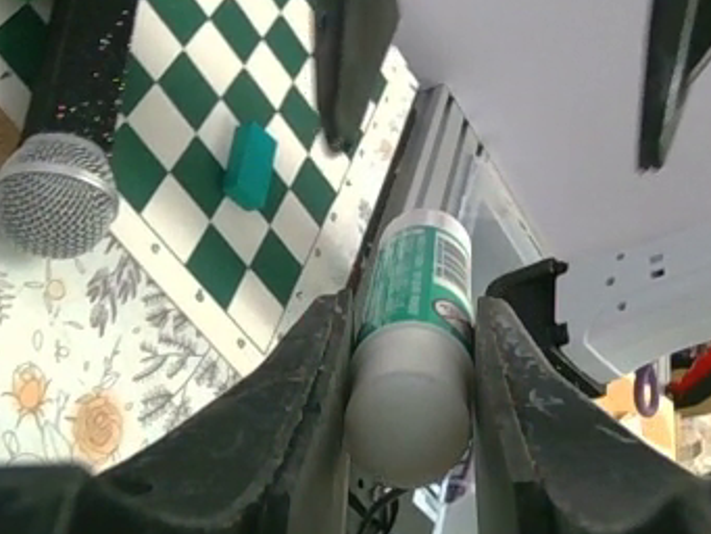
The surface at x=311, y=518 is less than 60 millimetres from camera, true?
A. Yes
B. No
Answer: B
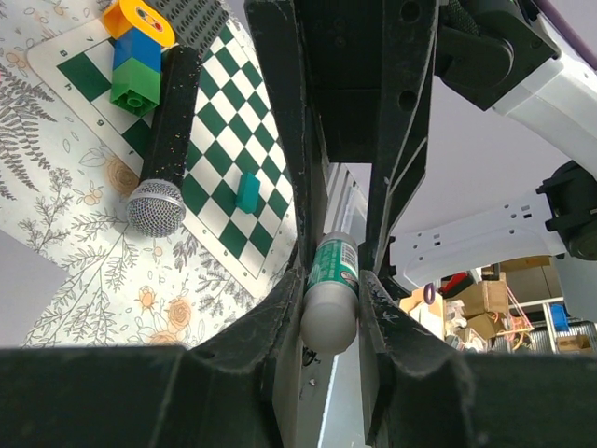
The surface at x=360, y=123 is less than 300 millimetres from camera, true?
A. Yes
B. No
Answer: A
